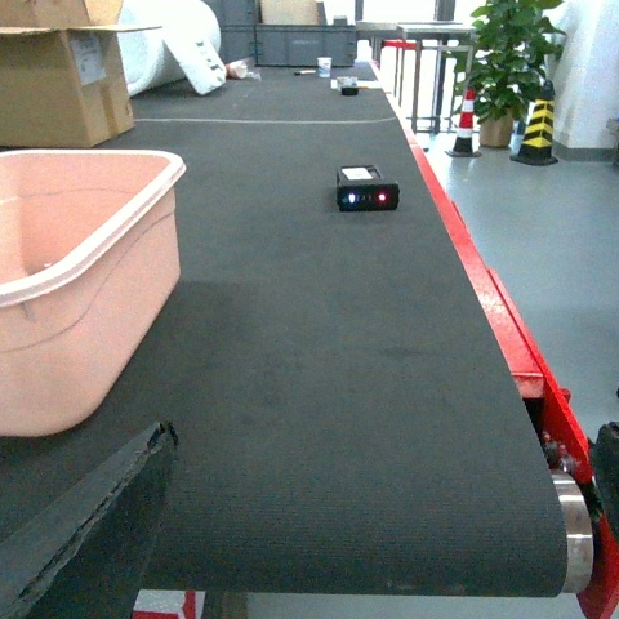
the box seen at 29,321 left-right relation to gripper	left
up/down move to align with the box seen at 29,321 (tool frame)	down: 9.3 centimeters
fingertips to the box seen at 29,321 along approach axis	20.2 centimeters
